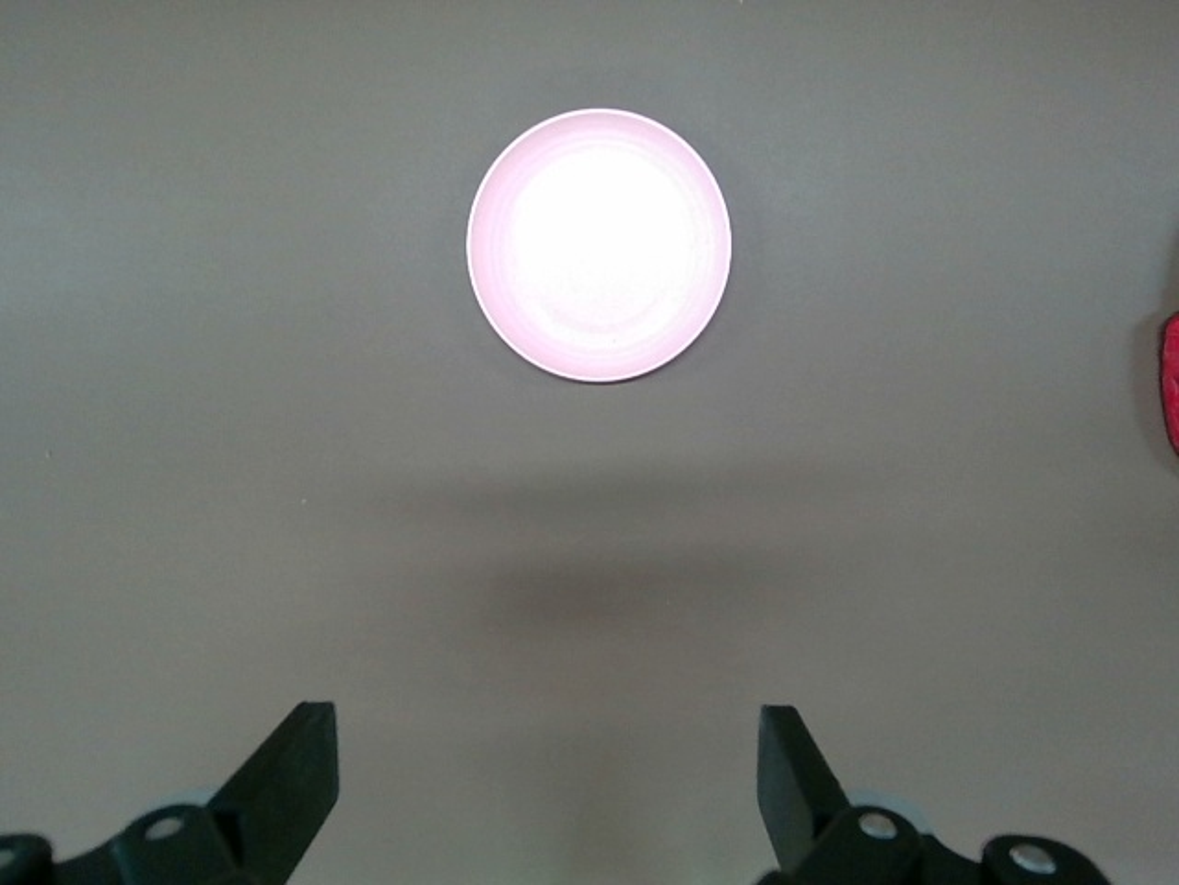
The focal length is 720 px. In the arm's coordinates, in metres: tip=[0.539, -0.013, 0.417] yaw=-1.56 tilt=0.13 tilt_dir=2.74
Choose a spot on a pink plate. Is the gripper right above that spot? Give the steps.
Pink plate: at (599, 240)
Going straight down, the gripper lands at: (609, 420)
Offset right in the image ~ -0.005 m
Offset up in the image ~ 0.141 m
Image right, in the arm's axes = (cos(yaw), sin(yaw)) = (cos(-1.56), sin(-1.56)) = (0.011, -1.000)
Image up, in the arm's axes = (-sin(yaw), cos(yaw)) = (1.000, 0.011)
Move = offset right * image right + offset up * image up = -0.005 * (0.011, -1.000) + 0.141 * (1.000, 0.011) = (0.141, 0.007) m
Target = tip + move = (0.539, -0.013) + (0.141, 0.007) = (0.680, -0.006) m
Length of the move = sqrt(0.141**2 + 0.007**2) = 0.141 m
Lined up (within 0.02 m)? 0.141 >= 0.02, so no
